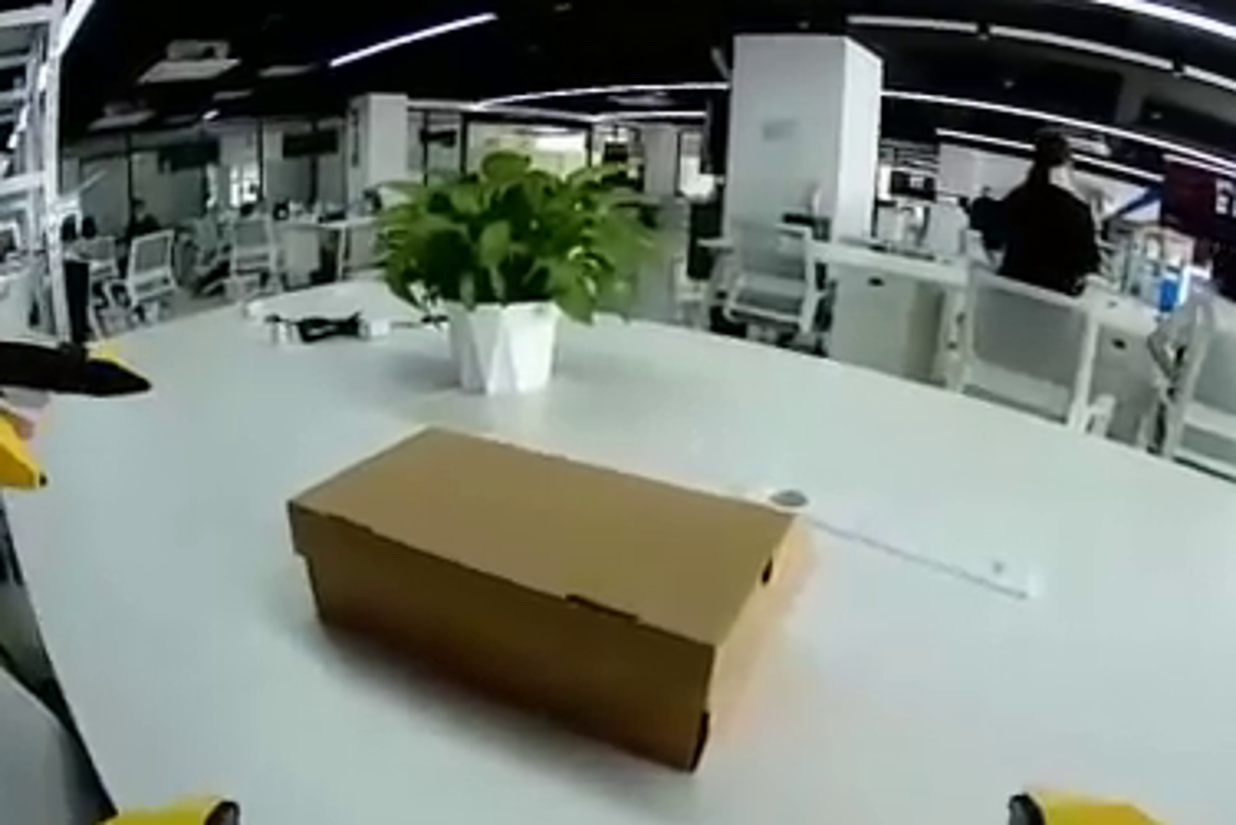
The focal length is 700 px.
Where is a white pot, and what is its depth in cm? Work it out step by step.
Pixel: (498, 343)
Endpoints: (451, 348), (553, 348)
Size in pixels = 553 - 451 = 102 px
Actual size: about 13.8 cm
Depth = focal length * actual size / size in pixels = 700 * 13.8 / 102 = 94.7 cm
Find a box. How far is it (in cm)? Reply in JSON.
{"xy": [593, 596], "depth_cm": 34.2}
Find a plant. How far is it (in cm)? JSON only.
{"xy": [504, 235], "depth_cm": 76.4}
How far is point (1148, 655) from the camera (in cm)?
43.0
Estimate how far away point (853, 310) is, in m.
3.121
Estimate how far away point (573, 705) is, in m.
0.372
